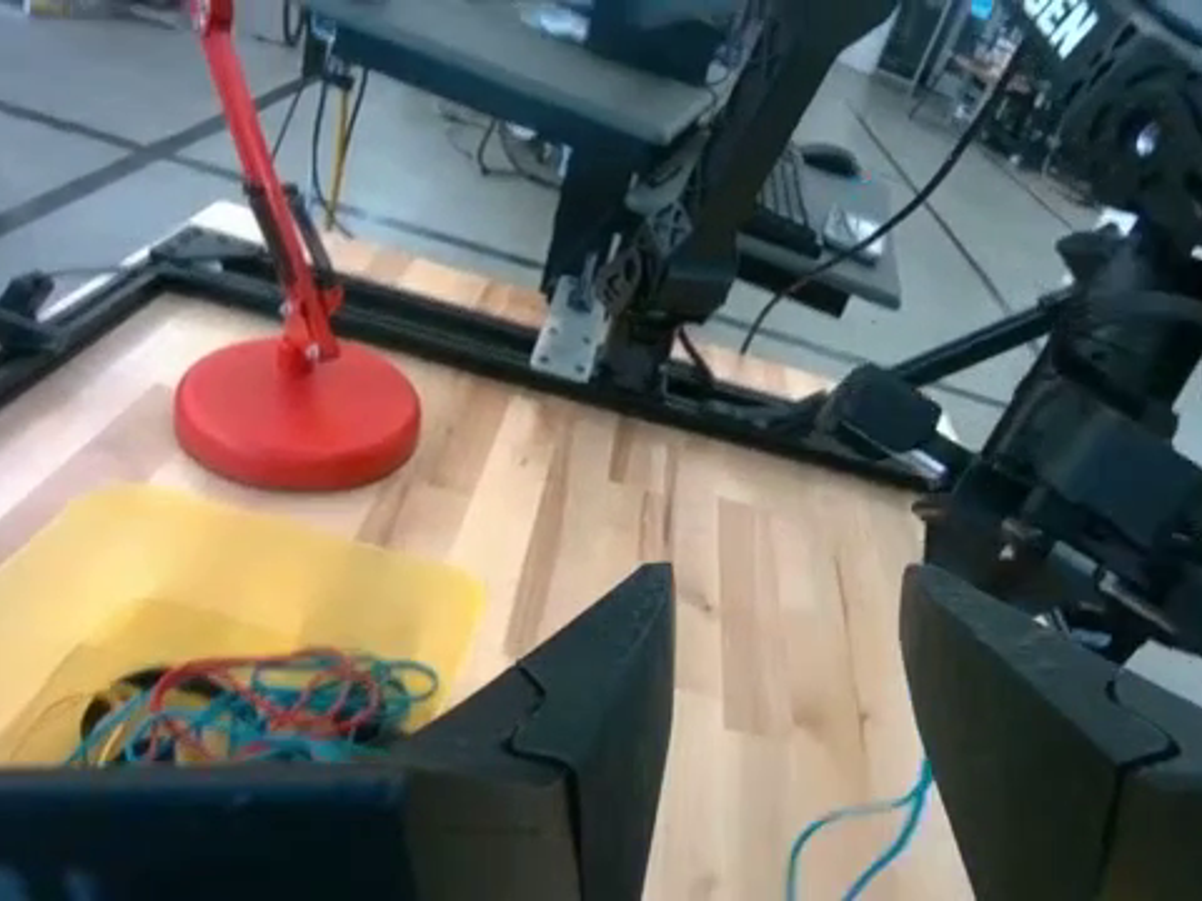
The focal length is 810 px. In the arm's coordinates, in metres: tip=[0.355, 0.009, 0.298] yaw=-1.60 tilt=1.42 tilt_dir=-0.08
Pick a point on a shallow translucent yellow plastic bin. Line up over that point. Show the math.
Shallow translucent yellow plastic bin: at (164, 576)
Where the gripper would land: below the image
Offset right in the image ≈ -0.222 m
Offset up in the image ≈ 0.240 m
Image right, in the arm's axes = (cos(yaw), sin(yaw)) = (cos(-1.60), sin(-1.60)) = (-0.029, -1.000)
Image up, in the arm's axes = (-sin(yaw), cos(yaw)) = (1.000, -0.029)
Move = offset right * image right + offset up * image up = -0.222 * (-0.029, -1.000) + 0.240 * (1.000, -0.029) = (0.246, 0.215) m
New position = tip + move = (0.355, 0.009) + (0.246, 0.215) = (0.601, 0.224) m
Length of the move = sqrt(0.246^2 + 0.215^2) = 0.327 m
Already lined up (within 0.02 m)? 0.327 >= 0.02, so no
